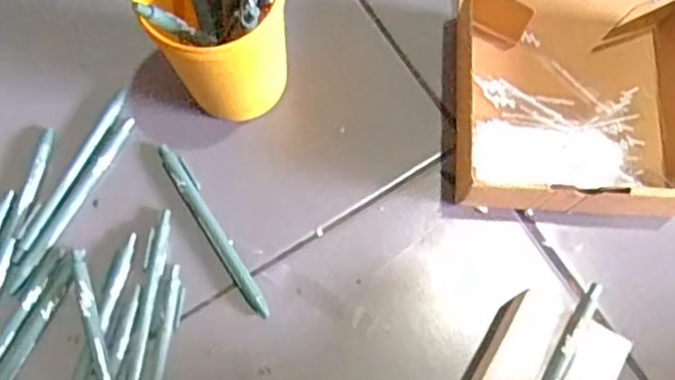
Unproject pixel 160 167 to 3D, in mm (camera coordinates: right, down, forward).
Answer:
(-128, -16, 469)

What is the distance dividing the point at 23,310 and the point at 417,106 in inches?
12.18

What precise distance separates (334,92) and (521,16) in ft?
0.475

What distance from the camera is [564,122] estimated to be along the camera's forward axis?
18.69 inches

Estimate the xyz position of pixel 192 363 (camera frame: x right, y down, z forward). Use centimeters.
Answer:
(-9.6, 11.5, 43.0)

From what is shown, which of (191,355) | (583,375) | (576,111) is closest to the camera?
(583,375)

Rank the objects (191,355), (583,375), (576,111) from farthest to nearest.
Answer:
1. (576,111)
2. (191,355)
3. (583,375)

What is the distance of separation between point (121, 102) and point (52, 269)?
0.426ft

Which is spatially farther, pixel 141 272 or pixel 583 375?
pixel 141 272

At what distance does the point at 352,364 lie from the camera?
0.436 m

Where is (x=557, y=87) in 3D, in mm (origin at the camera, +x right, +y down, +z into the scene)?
(166, -78, 491)

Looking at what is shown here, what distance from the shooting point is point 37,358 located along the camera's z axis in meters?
0.426

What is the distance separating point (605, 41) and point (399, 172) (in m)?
0.184

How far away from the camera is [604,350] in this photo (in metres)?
0.394

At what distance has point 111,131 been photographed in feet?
1.565

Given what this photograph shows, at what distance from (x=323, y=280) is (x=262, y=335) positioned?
56 millimetres

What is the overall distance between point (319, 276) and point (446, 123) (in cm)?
14.7

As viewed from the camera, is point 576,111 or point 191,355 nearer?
point 191,355

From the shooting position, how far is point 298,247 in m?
0.455

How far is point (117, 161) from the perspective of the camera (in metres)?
0.472

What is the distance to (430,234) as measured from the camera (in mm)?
457

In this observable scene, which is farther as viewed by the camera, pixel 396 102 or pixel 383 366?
pixel 396 102

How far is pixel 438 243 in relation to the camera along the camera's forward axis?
0.455 m
